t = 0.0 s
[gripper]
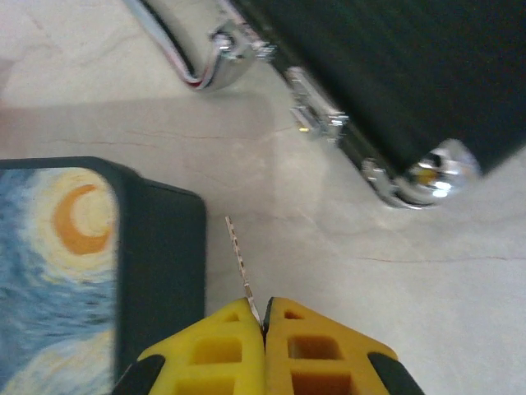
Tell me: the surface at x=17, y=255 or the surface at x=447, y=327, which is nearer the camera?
the surface at x=17, y=255
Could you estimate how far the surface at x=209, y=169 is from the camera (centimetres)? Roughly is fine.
17 cm
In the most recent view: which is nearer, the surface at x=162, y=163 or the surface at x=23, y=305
the surface at x=23, y=305
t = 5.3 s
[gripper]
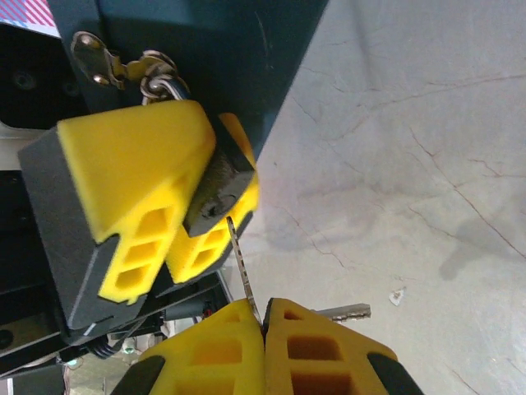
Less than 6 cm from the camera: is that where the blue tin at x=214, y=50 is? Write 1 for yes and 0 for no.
0
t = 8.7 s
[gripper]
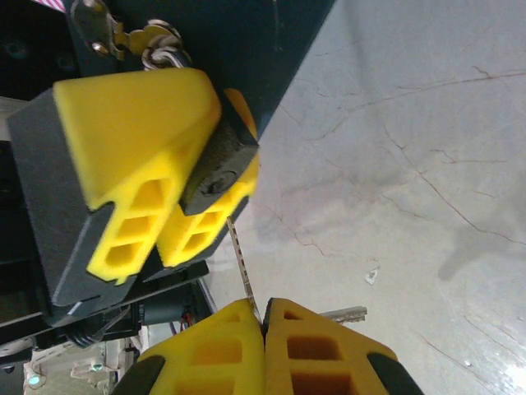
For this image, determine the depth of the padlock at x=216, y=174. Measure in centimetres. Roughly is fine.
9 cm
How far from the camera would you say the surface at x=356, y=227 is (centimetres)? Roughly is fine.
16 cm
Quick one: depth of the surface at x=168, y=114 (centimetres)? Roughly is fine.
8 cm
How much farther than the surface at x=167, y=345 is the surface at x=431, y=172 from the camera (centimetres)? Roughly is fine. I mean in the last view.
6 cm
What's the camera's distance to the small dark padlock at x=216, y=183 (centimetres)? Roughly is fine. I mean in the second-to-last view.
9 cm
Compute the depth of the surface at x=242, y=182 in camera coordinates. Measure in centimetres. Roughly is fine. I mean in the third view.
11 cm
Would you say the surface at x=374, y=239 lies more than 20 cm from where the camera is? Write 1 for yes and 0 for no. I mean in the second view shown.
0
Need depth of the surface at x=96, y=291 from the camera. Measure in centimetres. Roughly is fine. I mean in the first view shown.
9 cm
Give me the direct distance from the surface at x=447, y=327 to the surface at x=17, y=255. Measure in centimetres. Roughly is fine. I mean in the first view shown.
16 cm
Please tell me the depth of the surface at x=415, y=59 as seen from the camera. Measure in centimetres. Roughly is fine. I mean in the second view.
12 cm
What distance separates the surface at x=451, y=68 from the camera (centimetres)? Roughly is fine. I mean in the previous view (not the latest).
11 cm
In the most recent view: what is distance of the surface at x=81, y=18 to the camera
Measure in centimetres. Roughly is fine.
10 cm
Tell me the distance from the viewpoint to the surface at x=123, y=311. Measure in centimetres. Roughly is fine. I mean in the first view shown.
9 cm
